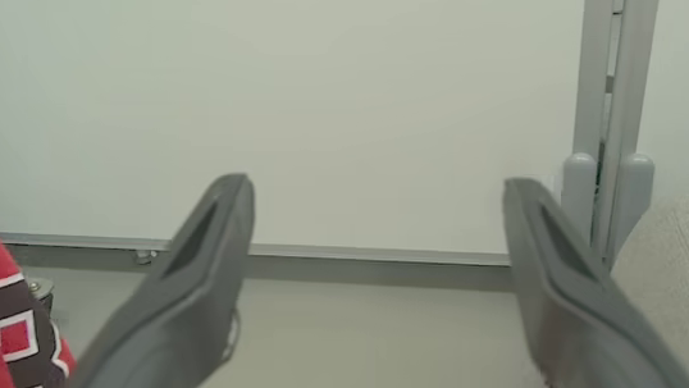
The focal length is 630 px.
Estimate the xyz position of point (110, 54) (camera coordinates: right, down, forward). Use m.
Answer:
(-0.319, -0.191, 0.848)

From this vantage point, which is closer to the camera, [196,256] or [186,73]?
[196,256]

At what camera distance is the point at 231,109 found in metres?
0.85

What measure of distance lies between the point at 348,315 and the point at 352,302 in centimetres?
2.9

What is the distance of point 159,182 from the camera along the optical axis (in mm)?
935

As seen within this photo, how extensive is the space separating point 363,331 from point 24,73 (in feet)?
1.98

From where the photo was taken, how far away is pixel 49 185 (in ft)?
3.21

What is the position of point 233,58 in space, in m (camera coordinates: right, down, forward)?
(-0.146, -0.179, 0.817)

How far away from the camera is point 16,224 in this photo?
3.372 feet

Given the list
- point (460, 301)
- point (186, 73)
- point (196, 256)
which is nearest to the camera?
point (196, 256)

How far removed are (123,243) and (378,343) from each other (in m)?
0.44

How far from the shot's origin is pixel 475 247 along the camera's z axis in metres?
0.89

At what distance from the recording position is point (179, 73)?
0.84m

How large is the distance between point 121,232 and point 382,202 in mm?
421

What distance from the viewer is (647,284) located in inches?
18.39

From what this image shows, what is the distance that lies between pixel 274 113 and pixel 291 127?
0.03 meters

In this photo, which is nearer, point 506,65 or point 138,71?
point 506,65

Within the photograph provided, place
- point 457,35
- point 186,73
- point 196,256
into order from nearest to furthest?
point 196,256 → point 457,35 → point 186,73

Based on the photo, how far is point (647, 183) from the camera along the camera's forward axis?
77.7cm

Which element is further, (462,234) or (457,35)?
(462,234)

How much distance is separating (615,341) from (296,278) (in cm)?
93.8

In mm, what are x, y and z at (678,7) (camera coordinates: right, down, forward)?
(375, -210, 681)

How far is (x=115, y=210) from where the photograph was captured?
0.98m
